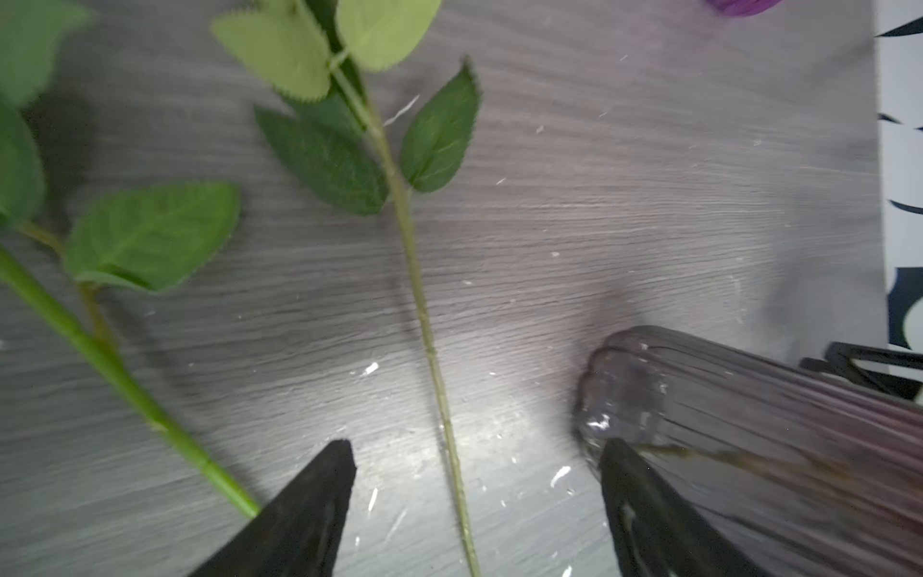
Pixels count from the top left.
**Question:** Versus the thicker leafy stem at (100, 350), is the thin stem at (429, 325) further right or further left in the image?
**Answer:** right

**Question:** hey, quick one: if someone slid the thin stem at (429, 325) over to the thicker leafy stem at (100, 350), would it be getting closer to the camera or farther from it?
**Answer:** closer

**Question:** As seen in this image, should the gripper go down or up to line up with the thicker leafy stem at (100, 350)?
**Answer:** up

